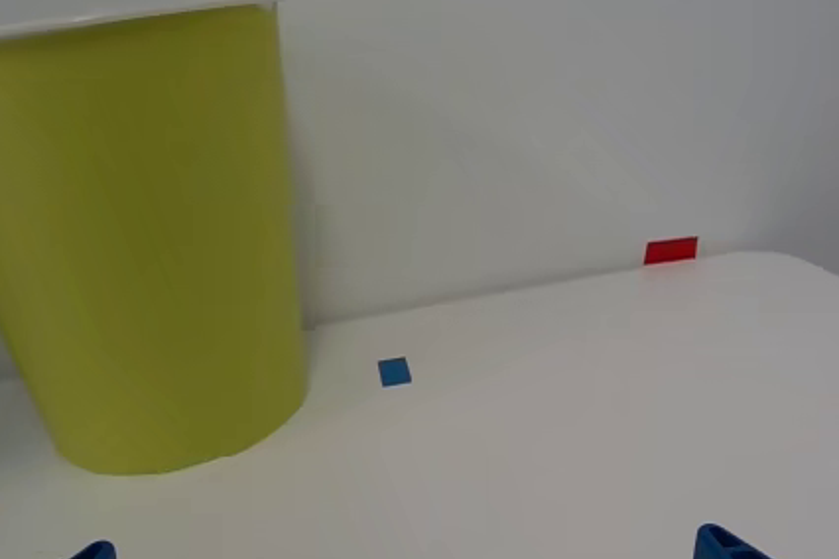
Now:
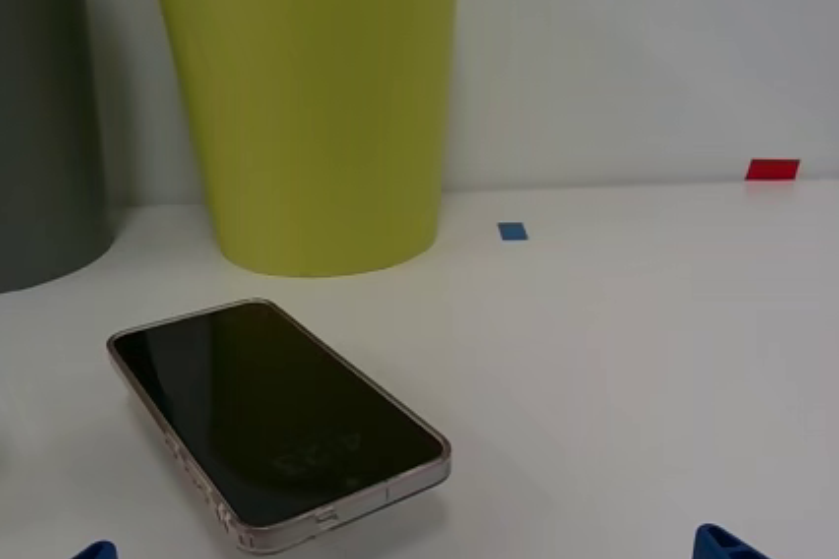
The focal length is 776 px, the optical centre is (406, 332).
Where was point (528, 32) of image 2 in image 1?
[386, 143]
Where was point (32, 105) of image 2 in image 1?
out of view
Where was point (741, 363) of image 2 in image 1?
[660, 542]
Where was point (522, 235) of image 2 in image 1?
[405, 375]
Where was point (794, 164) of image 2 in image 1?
[693, 242]
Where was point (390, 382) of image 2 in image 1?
out of view
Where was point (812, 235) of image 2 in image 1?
[721, 333]
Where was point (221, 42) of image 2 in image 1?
[0, 227]
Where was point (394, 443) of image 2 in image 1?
out of view
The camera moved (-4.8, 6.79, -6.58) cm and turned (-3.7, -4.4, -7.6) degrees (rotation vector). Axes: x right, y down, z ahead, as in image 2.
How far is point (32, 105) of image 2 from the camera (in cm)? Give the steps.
In image 1: out of view, so can't triangulate
Depth by eye: about 46.0 cm
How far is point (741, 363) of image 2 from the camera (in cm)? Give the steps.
In image 1: (660, 542)
Lens distortion: small
With the camera's turn undone = (660, 542) rotated by (3.7, 4.4, 7.6) degrees = (695, 530)
Disparity in y = 530 - 363 = 167 px
Pixels from centre = 530 - 332 = 198 px
Depth = (focal length * move down - pixels from centre * move ahead) / disparity = (776 * 6.79 - 198 * (-6.58)) / 167 = (5269.04 - (-1302.84)) / 167 = 6571.88 / 167 = 39.4 cm
